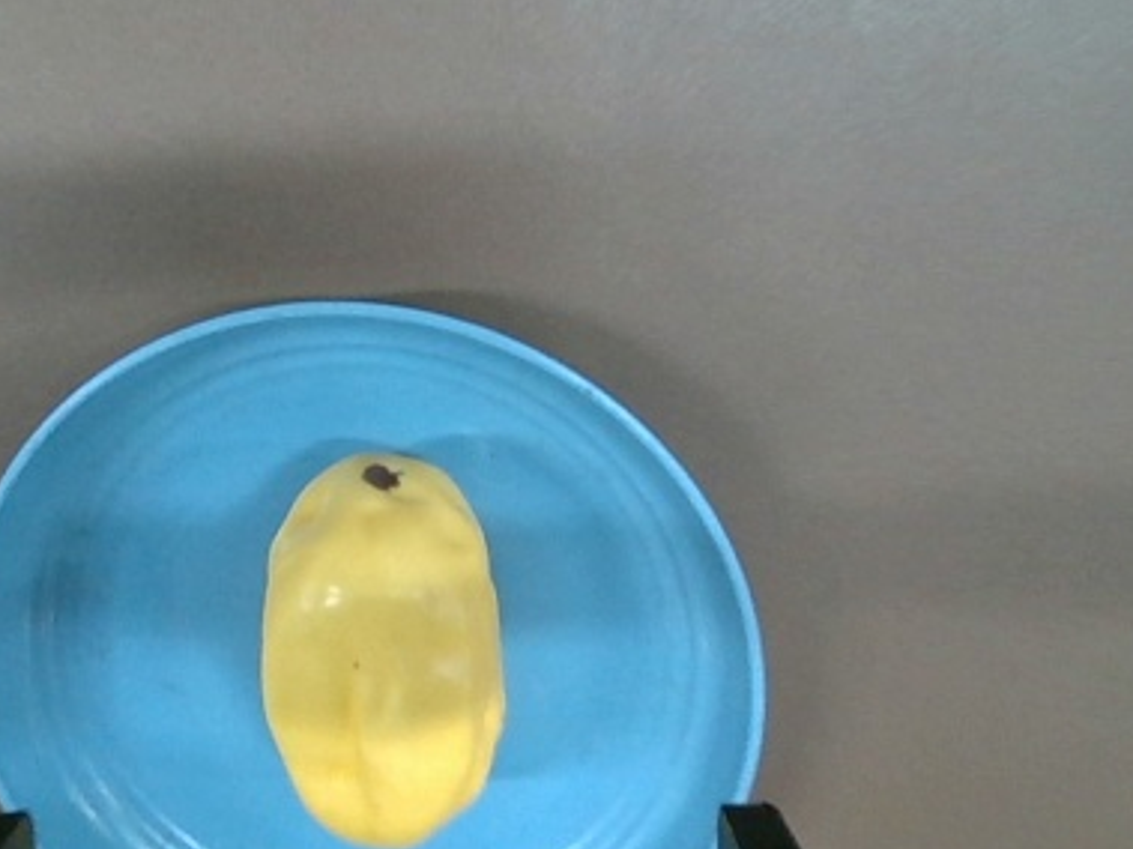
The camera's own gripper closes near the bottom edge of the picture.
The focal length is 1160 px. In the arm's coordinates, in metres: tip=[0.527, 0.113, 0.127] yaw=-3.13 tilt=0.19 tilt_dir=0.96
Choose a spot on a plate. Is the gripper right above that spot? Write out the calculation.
Plate: at (91, 587)
Going straight down, the gripper lands at: (435, 621)
Gap right in the image: about -0.095 m
Gap up in the image: about -0.019 m (measured parallel to the ground, though from here the point appears above the landing spot)
Image right, in the arm's axes = (cos(yaw), sin(yaw)) = (cos(-3.13), sin(-3.13)) = (-1.000, -0.012)
Image up, in the arm's axes = (-sin(yaw), cos(yaw)) = (0.012, -1.000)
Move = gap right * image right + gap up * image up = -0.095 * (-1.000, -0.012) + (-0.019) * (0.012, -1.000) = (0.095, 0.020) m
Target = tip + move = (0.527, 0.113) + (0.095, 0.020) = (0.622, 0.133) m
Length of the move = sqrt(0.095^2 + 0.020^2) = 0.097 m
Lined up (within 0.02 m)? 0.097 >= 0.02, so no
